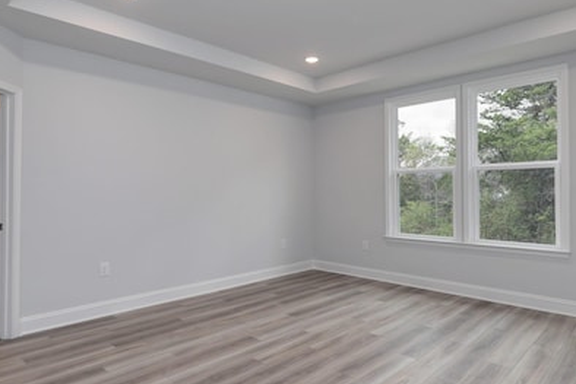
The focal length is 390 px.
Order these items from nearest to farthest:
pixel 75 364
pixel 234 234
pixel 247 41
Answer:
pixel 75 364 → pixel 247 41 → pixel 234 234

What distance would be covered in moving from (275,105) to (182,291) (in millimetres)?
2762

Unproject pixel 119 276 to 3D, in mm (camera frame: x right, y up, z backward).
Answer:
(-1664, -837, -3999)

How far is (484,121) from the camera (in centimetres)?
433

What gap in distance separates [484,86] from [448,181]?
1.15 meters

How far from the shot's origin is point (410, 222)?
5056 millimetres

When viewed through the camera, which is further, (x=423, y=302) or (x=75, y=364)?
(x=423, y=302)

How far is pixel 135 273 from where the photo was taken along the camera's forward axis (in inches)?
162

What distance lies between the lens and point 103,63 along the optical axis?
154 inches

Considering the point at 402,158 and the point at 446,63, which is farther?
the point at 402,158

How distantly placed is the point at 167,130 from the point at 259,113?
1401mm

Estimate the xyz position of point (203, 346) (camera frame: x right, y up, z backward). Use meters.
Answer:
(-0.64, -1.20, -3.11)

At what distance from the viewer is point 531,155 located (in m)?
3.97

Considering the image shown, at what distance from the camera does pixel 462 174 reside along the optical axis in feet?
14.5

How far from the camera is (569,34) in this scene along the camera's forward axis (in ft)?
10.7

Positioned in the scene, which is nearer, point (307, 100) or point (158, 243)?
point (158, 243)

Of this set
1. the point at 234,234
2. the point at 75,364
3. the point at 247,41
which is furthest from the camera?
the point at 234,234

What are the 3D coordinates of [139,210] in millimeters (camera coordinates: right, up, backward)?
(-1528, -193, -4163)

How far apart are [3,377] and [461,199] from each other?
4389mm

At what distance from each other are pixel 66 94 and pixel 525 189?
15.1 ft

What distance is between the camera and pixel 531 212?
13.1ft

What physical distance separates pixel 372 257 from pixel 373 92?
225 cm

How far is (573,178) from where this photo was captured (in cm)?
368
